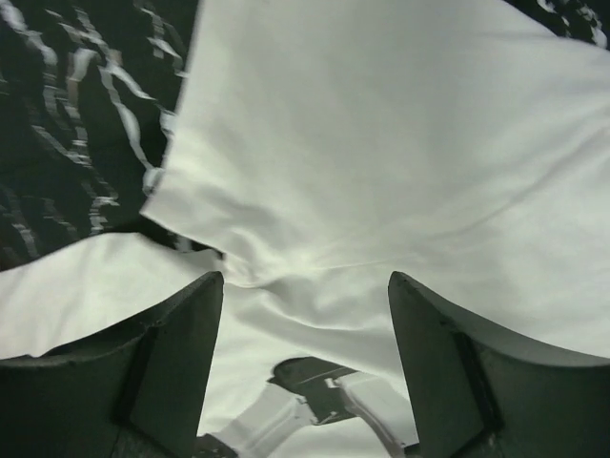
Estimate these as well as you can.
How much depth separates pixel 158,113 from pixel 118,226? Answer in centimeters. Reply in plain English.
3.8 centimetres, approximately.

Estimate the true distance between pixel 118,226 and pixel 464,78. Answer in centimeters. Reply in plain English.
Straight line: 22.6 centimetres.

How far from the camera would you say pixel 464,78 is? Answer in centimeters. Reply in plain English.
I'd say 17.1 centimetres.

